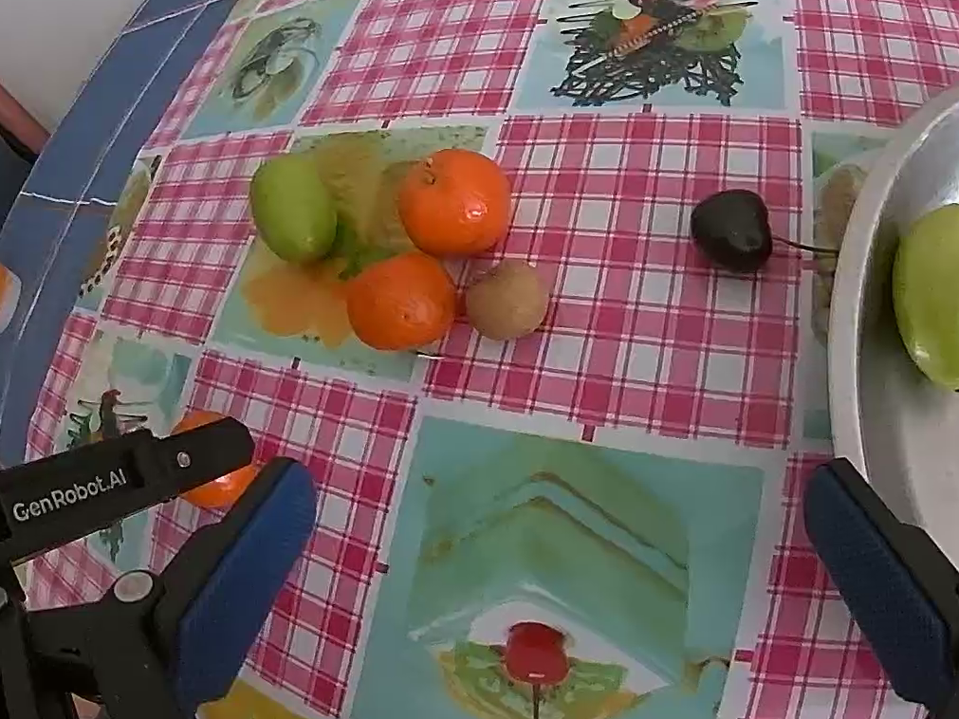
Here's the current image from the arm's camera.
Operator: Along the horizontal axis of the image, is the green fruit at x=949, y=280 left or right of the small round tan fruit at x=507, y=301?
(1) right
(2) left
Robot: 1
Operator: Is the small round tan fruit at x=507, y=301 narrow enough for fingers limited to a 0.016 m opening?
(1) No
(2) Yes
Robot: 1
